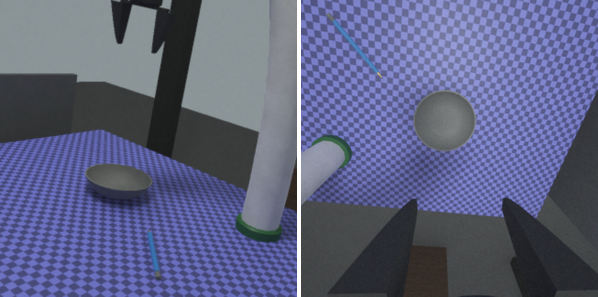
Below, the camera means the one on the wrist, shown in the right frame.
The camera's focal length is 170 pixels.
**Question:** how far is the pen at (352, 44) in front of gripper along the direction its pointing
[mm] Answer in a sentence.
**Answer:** The axial distance from the jaws to the pen at (352, 44) is 285 mm.

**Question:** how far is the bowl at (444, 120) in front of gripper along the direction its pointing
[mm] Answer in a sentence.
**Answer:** The axial distance from the jaws to the bowl at (444, 120) is 298 mm.

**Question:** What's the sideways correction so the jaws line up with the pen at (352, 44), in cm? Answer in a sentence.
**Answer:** I need to move sideways to line up with the pen at (352, 44), and the move is 20.0 cm to the left.

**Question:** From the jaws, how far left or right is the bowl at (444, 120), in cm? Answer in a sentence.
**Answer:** Measured left/right from the fingertips, the bowl at (444, 120) sits 1.7 cm to the left.

